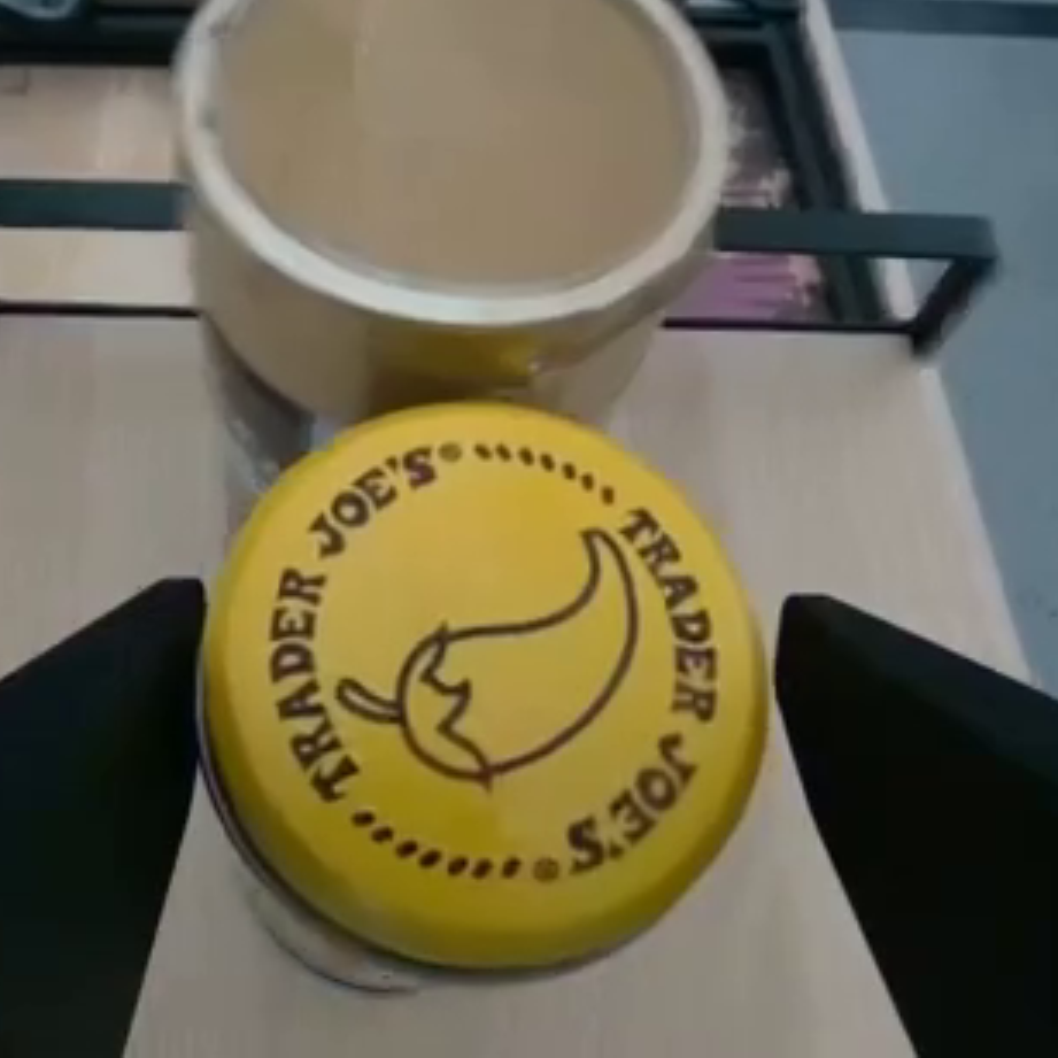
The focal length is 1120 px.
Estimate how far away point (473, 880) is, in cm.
8.3
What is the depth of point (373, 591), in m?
0.091
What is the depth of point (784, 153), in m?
0.446
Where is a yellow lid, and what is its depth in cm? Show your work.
Position in the image: (484, 656)
Edge pixels: (485, 404), (485, 966)
Span in pixels = 966 - 404 = 562 px
Real span ~ 4.6 cm
Distance from the camera = focal length * real span / span in pixels = 1120 * 4.6 / 562 = 9.2 cm
